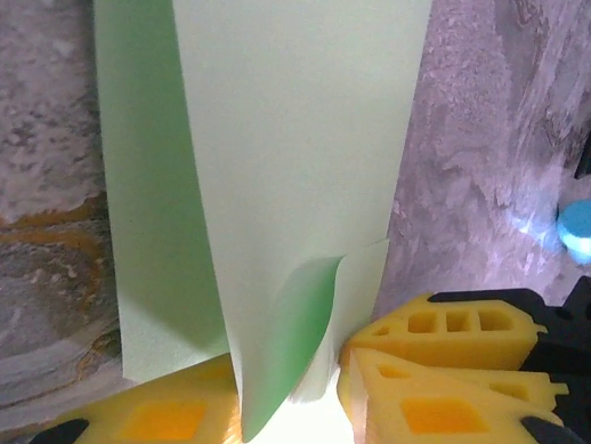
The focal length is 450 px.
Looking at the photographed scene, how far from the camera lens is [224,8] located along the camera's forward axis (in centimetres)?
7.5

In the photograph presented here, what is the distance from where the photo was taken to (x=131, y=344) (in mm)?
87

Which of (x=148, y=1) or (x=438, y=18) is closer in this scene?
(x=148, y=1)

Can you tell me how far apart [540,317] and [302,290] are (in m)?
0.09

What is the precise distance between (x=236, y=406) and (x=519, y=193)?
10.46 inches

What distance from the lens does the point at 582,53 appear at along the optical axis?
28.5 centimetres

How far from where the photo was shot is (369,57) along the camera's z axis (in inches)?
4.42

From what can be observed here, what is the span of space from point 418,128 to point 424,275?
0.08 meters

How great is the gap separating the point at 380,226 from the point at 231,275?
2.71 inches

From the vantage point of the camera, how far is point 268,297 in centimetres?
10.8

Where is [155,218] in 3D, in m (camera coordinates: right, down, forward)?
(-0.025, -0.001, 0.080)

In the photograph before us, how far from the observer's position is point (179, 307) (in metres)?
0.09

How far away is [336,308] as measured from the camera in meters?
0.14

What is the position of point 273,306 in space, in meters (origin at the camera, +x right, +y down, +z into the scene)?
(-0.005, 0.020, 0.110)

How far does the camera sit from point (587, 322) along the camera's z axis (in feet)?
0.49

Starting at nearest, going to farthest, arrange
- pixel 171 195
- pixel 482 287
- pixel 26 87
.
pixel 26 87, pixel 171 195, pixel 482 287

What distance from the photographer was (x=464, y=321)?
0.15 metres

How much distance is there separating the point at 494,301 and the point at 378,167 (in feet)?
0.22

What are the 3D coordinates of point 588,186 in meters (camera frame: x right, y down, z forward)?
(0.309, -0.037, 0.467)

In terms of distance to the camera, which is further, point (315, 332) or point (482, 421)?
point (315, 332)

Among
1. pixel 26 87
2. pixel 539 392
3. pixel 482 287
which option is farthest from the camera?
pixel 482 287

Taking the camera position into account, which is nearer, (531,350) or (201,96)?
(201,96)

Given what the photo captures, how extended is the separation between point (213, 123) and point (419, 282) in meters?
0.14
